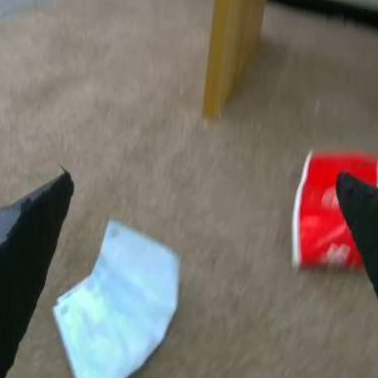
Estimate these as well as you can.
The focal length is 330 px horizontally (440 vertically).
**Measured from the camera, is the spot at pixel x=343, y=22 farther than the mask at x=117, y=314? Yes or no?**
Yes.

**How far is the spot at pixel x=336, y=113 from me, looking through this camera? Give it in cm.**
The camera is 58.7 cm from the spot at pixel x=336, y=113.

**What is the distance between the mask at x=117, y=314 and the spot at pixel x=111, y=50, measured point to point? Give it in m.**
About 0.466 m.

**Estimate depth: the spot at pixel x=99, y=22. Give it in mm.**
It's about 725 mm away.

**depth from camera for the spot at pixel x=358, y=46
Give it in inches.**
Roughly 32.2 in from the viewpoint.

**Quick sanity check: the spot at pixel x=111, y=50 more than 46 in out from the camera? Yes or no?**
No.

